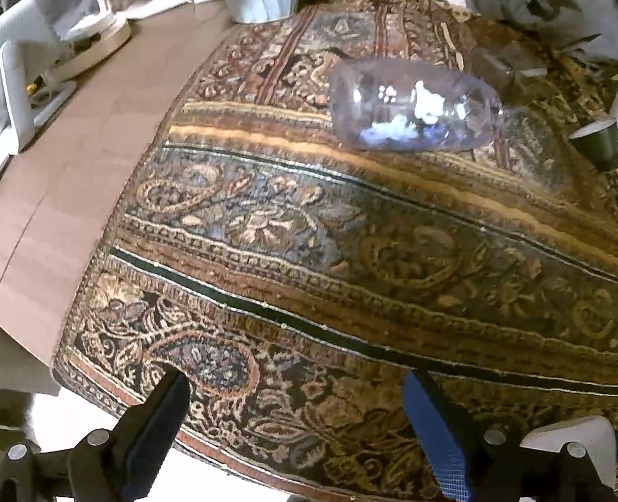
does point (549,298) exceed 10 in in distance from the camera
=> nope
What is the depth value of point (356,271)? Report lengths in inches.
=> about 7.3 in
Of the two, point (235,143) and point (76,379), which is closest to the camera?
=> point (76,379)
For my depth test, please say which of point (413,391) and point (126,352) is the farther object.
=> point (126,352)
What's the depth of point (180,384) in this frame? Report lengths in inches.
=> about 3.7 in
